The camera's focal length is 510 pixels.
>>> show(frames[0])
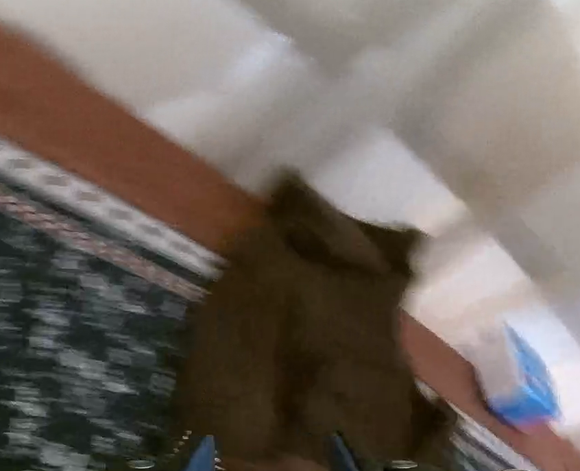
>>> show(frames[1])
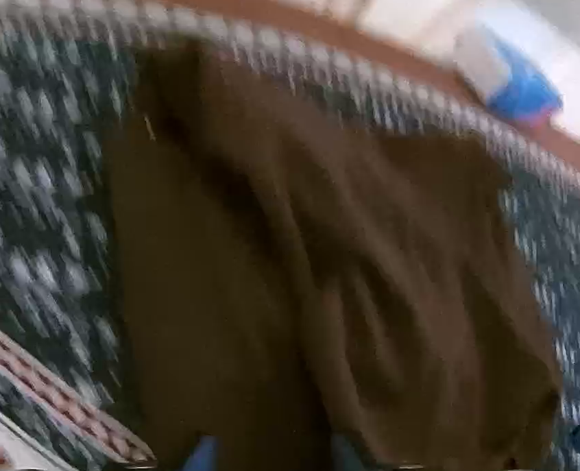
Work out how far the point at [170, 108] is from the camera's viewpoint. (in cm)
It's roughly 24.5 cm from the lens.

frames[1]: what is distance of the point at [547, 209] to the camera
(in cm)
It's 48.1 cm away.

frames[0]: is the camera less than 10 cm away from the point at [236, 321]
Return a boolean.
false

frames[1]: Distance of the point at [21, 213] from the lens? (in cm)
20.0 cm.

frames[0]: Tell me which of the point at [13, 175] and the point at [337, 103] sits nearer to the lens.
The closer one is the point at [13, 175].

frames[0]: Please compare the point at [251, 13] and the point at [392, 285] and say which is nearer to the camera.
The point at [251, 13], I think.

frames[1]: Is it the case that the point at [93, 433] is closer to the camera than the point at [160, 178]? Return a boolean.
true

